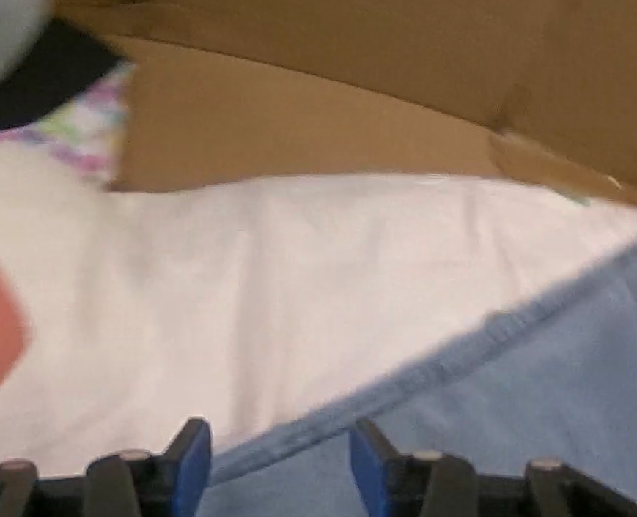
[request] In this picture, how far from the camera is pixel [563, 121]? Report lengths in inches.
[reply] 15.7 in
[request] Could you estimate how far pixel [474, 250] is from the camera? Report lengths in inches.
[reply] 11.0 in
[request] From where the camera stands, is pixel [429, 12] or pixel [384, 294] closer?
[reply] pixel [384, 294]
[request] i need the depth for pixel [212, 264]
Report lengths in inches.
[reply] 8.9 in
[request] depth from camera for pixel [619, 141]
Report lengths in inches.
[reply] 15.9 in
[request] Estimate how far from the lens pixel [125, 467] is. Report lengths in inches.
[reply] 3.3 in
[request] I need the actual distance from pixel [429, 12] to pixel [212, 264], not the on-screen one. Report lengths in inches.
[reply] 9.8 in
